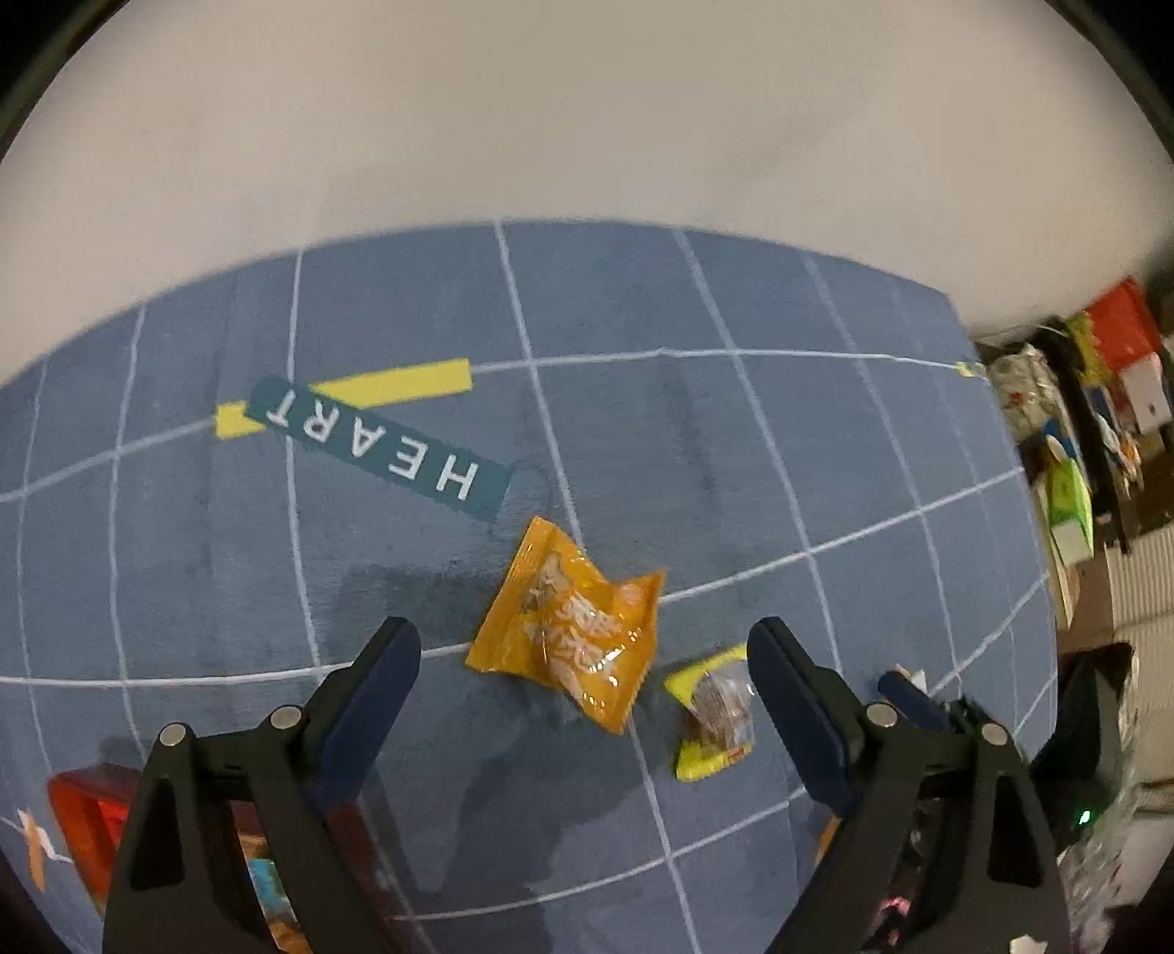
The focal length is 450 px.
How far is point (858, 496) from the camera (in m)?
0.250
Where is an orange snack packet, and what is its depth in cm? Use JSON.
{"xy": [556, 627], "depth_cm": 16.2}
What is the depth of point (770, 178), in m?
0.239
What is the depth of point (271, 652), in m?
0.152
